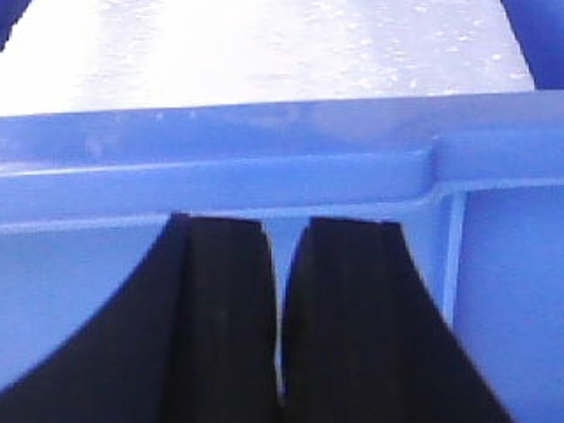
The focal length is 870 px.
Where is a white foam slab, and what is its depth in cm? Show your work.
Position in the image: (215, 23)
Endpoints: (13, 32), (502, 10)
Size in the image = sqrt((502 - 13)^2 + (32 - 10)^2) = 489 px
Actual size ≈ 24.0 cm
Distance = focal length * actual size / size in the image = 870 * 24.0 / 489 = 42.7 cm
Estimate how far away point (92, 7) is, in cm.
45.0
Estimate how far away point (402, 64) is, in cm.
38.6
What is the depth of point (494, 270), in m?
0.215
